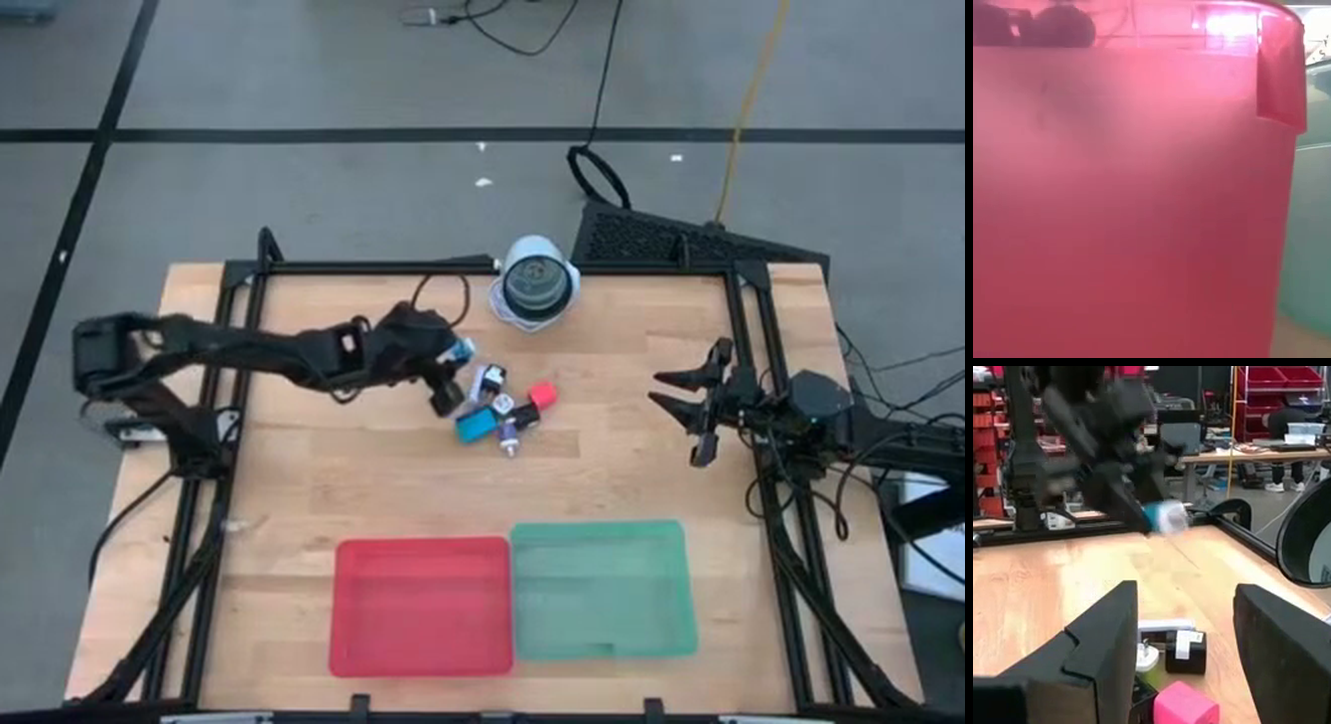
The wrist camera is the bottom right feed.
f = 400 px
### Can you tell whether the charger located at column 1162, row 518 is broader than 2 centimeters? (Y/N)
Y.

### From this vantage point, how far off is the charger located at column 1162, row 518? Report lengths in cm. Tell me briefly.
About 38.0 centimeters.

